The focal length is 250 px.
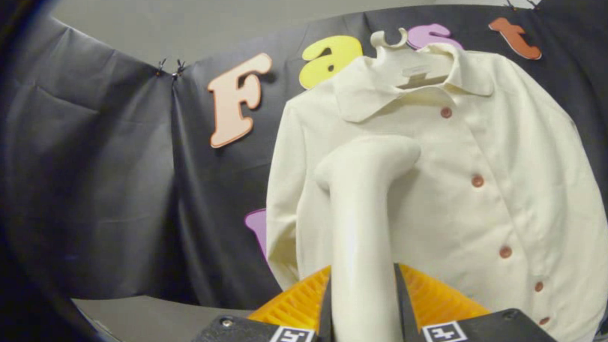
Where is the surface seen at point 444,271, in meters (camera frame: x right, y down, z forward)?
(0.134, 0.122, 0.201)

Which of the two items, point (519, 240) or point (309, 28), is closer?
point (519, 240)

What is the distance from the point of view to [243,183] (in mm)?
727

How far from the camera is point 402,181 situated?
24.6 centimetres

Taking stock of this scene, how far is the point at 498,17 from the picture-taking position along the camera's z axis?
0.610 meters

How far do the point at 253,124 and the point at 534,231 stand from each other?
751mm

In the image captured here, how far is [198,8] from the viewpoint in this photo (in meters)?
1.472

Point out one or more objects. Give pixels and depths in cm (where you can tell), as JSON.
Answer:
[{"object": "cream button-up shirt", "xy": [484, 196], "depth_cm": 21.6}, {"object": "cream garment steamer", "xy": [364, 233]}, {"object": "pale hanger", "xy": [402, 57]}]

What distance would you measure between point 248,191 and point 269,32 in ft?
2.475

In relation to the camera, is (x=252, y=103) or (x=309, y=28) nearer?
(x=252, y=103)

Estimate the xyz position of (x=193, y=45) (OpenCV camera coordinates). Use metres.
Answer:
(-1.105, -1.245, 1.808)

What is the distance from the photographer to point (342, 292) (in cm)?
10.4

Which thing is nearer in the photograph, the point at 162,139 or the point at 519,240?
the point at 519,240

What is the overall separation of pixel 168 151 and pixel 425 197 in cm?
82.0

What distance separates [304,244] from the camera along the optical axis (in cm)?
25.6

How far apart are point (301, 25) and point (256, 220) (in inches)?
33.95

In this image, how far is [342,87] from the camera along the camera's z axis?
1.028 feet

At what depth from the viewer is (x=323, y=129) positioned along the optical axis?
0.985 ft
